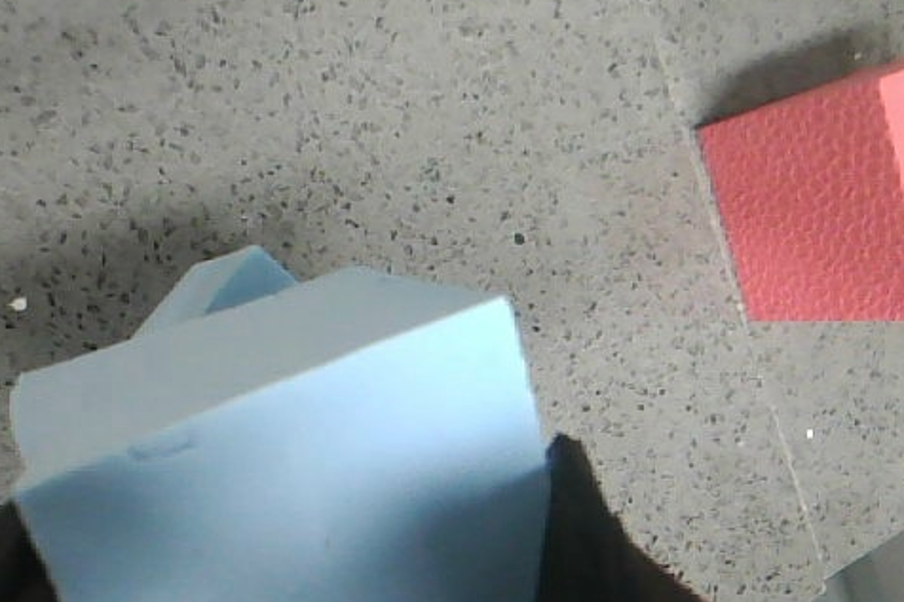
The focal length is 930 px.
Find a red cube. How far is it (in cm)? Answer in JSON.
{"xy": [821, 173], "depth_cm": 23.9}
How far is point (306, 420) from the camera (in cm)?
10.0
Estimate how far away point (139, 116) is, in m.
0.221
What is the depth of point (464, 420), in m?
0.107
